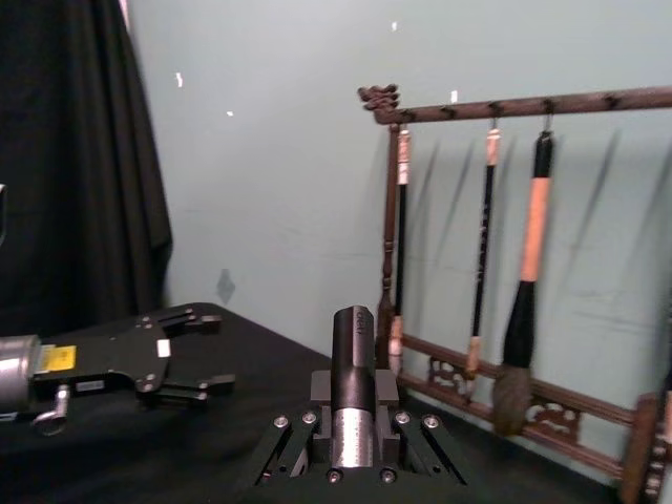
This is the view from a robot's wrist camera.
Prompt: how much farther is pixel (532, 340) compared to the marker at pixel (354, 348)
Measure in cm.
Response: approx. 16.5 centimeters

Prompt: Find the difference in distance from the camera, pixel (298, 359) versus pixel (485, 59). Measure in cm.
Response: approx. 20.6 centimeters

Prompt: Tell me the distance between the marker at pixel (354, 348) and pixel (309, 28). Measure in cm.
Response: approx. 52.9 centimeters

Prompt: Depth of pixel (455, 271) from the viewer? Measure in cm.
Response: approx. 45.9 centimeters

